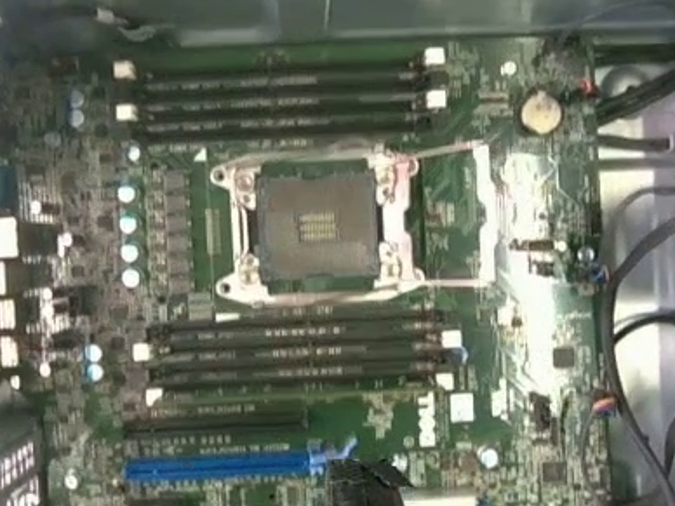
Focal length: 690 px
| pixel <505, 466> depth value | 34cm |
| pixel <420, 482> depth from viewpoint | 34cm |
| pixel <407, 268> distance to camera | 34cm |
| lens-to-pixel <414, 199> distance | 34cm |
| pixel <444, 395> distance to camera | 34cm |
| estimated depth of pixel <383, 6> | 30cm |
